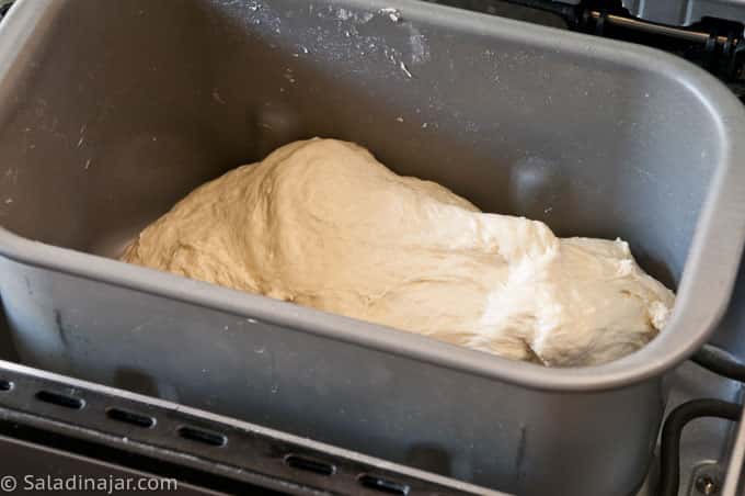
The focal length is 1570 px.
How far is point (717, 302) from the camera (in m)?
0.44
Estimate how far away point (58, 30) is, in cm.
52.4
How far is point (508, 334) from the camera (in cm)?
50.0
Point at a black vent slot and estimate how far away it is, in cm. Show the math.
Pixel: (310, 464)
Edges: (285, 459), (335, 471)
Apparent span = sqrt((335 - 285)**2 + (471 - 459)**2) = 51 px
True span ~ 1.5 cm
Depth = focal length * true span / apparent span = 1570 * 1.5 / 51 = 46.2 cm
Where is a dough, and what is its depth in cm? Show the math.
Pixel: (408, 257)
Edges: (175, 209), (666, 318)
Apparent span = sqrt((666 - 175)**2 + (318 - 209)**2) = 503 px
True span ~ 16.9 cm
Depth = focal length * true span / apparent span = 1570 * 16.9 / 503 = 52.7 cm
